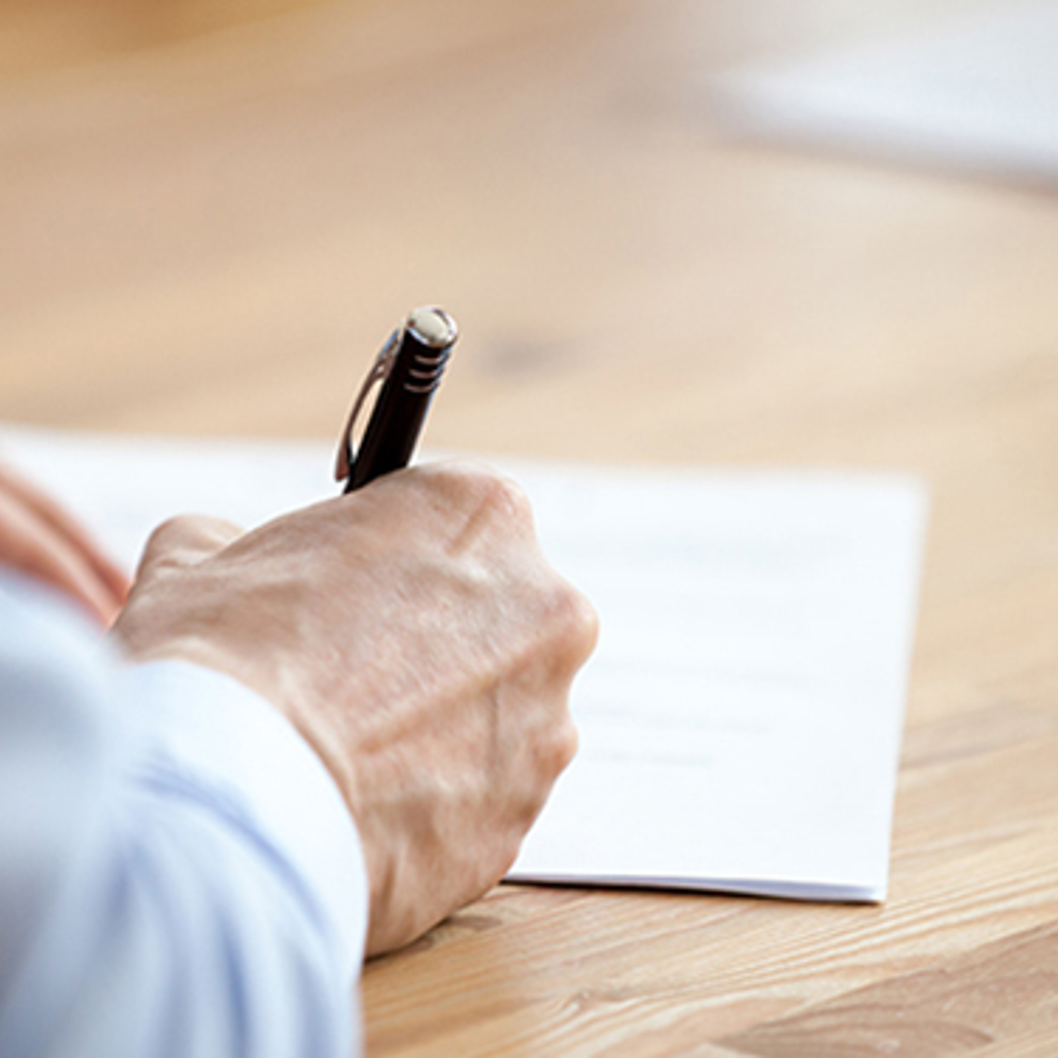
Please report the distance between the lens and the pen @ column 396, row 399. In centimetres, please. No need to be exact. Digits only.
86
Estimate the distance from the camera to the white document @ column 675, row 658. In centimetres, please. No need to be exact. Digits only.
99
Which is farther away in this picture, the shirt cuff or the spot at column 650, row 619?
spot at column 650, row 619
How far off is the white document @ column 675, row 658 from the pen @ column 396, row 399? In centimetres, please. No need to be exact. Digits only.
16
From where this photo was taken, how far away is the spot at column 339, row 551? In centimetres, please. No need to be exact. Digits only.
84
